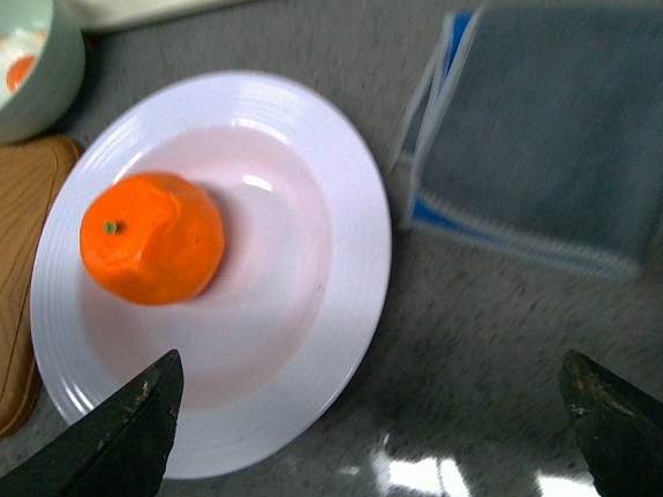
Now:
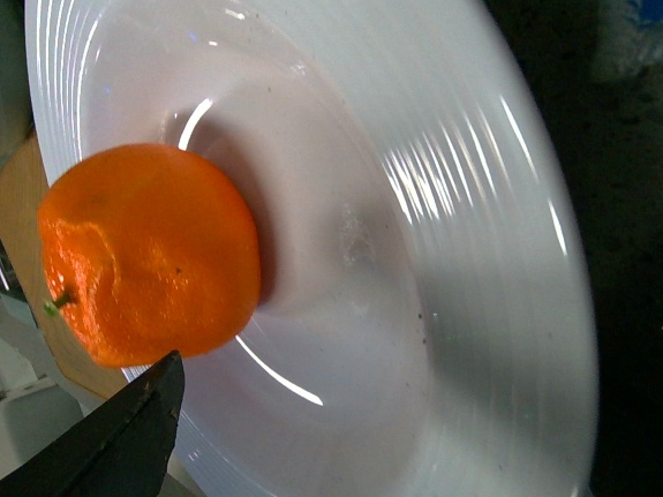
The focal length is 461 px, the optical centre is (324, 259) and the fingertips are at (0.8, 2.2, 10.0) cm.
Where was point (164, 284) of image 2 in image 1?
[187, 242]
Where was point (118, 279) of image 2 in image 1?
[170, 228]
